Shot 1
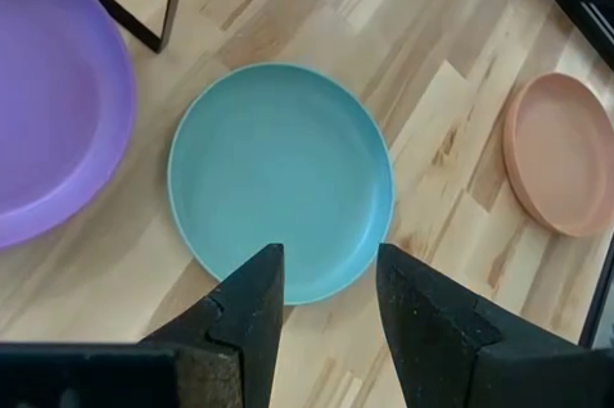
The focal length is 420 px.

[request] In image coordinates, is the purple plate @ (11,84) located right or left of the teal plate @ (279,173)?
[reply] Left.
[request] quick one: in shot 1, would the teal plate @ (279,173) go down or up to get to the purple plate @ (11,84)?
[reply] Up.
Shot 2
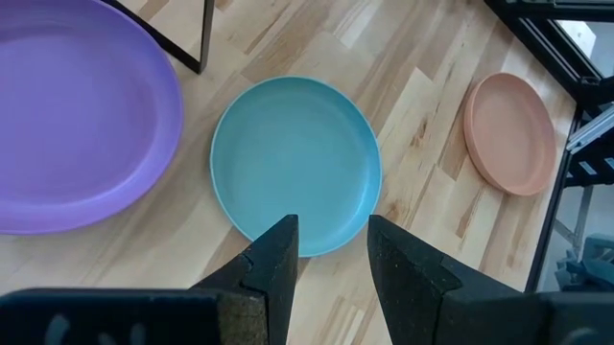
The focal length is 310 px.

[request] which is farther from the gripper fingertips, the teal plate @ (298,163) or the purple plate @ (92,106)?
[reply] The purple plate.
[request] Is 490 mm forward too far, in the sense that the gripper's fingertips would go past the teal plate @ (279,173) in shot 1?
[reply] Yes.
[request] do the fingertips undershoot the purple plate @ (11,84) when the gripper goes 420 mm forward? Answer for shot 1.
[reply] No.
